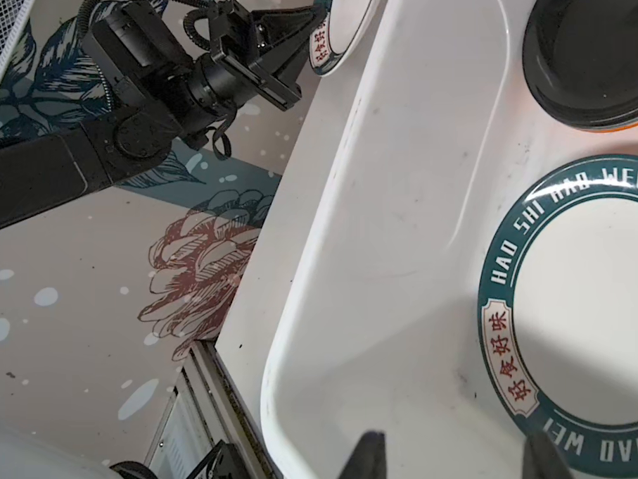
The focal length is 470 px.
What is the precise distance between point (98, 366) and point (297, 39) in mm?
544

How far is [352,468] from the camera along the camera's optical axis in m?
0.088

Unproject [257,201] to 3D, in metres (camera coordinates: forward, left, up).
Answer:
(0.808, 0.085, 0.060)

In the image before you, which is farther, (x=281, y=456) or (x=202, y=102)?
(x=202, y=102)

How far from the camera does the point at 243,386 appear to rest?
67.4 centimetres

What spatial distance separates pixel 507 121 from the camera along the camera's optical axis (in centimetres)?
35.3

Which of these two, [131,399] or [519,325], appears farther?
[131,399]

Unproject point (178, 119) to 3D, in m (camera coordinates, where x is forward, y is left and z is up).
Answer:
(0.527, 0.133, 0.116)

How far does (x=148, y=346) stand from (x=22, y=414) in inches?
5.93

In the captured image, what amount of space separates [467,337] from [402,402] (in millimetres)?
69

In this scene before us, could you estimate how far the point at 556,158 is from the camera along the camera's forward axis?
32.6 cm

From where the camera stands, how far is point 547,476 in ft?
0.249

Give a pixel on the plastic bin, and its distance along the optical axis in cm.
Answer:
[364,175], 31.5 cm

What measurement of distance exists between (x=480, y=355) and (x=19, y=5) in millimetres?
581

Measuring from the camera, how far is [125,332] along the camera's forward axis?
0.798 metres

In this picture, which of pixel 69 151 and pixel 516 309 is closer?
pixel 516 309

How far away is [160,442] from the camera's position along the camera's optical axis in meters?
0.841

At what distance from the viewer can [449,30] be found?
31.6 cm
